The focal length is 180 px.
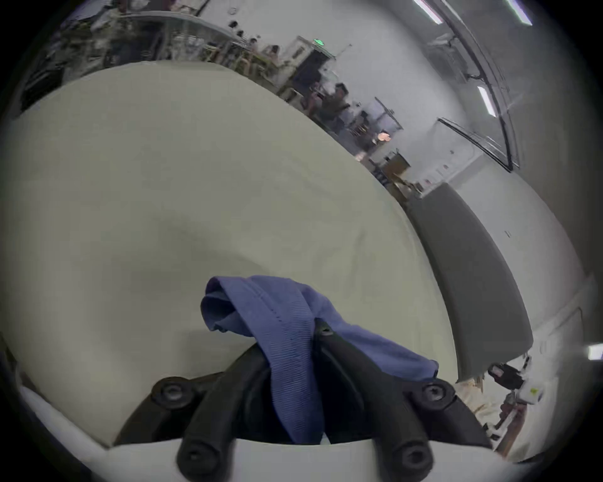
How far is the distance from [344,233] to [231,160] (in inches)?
11.60

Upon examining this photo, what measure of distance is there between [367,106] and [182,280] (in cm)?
751.7

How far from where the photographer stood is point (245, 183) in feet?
0.95

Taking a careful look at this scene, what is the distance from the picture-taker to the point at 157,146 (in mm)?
199

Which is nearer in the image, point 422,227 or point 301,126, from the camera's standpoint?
point 301,126

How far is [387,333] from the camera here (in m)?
0.32

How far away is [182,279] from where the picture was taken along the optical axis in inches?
5.98

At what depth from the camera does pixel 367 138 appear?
614.1cm

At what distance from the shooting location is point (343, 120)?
5203mm

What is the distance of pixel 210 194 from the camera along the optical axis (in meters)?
0.23

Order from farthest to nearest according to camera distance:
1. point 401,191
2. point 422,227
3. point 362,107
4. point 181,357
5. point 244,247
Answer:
1. point 362,107
2. point 401,191
3. point 422,227
4. point 244,247
5. point 181,357

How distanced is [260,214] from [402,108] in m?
7.87

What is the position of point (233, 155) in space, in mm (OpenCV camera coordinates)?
(-133, -169, 309)

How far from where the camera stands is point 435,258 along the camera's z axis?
42.00 inches

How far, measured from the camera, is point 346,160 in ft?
3.11

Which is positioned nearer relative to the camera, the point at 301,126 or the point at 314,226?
the point at 314,226

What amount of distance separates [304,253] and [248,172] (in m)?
0.18

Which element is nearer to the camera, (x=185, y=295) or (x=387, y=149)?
(x=185, y=295)

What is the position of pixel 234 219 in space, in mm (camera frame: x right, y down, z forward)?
(-93, -31, 236)

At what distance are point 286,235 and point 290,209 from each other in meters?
0.07

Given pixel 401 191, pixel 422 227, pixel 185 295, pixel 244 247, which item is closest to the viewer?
pixel 185 295

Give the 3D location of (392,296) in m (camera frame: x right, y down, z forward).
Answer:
(0.235, 0.144, 0.414)

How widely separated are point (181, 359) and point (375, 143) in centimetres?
807.9
